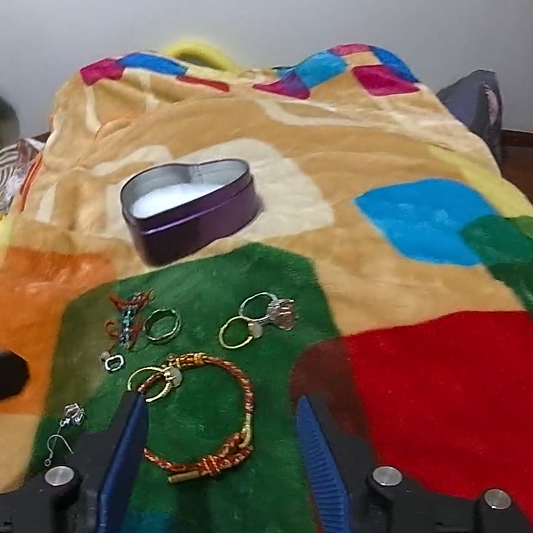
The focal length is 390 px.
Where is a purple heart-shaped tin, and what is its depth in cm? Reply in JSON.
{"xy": [189, 206], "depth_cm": 23.3}
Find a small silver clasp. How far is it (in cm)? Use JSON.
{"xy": [113, 361], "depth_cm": 19.6}
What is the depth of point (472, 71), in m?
1.091
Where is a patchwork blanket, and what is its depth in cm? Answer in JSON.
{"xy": [447, 406], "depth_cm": 13.2}
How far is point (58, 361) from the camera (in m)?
0.194
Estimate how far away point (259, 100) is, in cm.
39.5
